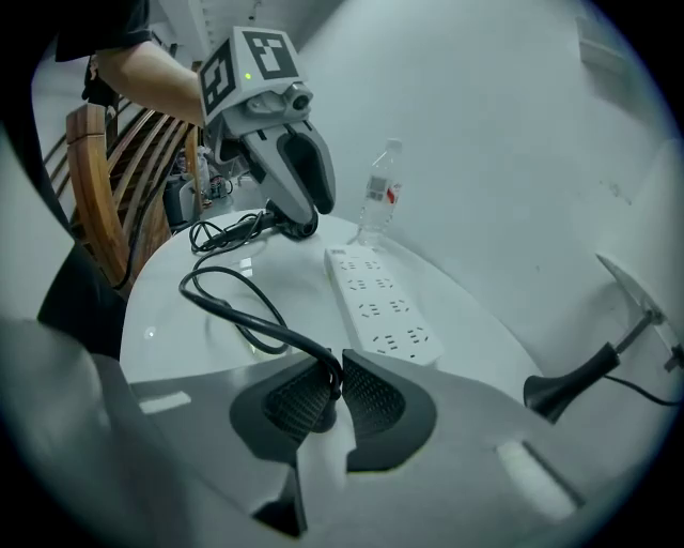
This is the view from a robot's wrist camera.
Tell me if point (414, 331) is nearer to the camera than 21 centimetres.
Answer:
yes
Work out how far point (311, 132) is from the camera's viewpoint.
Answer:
15.6 centimetres
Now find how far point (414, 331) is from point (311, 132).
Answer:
25.9 centimetres
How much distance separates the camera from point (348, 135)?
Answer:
53.7 centimetres
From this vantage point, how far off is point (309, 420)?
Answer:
7.2 centimetres
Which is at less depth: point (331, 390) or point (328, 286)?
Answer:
point (331, 390)
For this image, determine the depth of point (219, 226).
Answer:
34.4 centimetres
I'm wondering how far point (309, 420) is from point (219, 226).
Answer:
44.1 centimetres
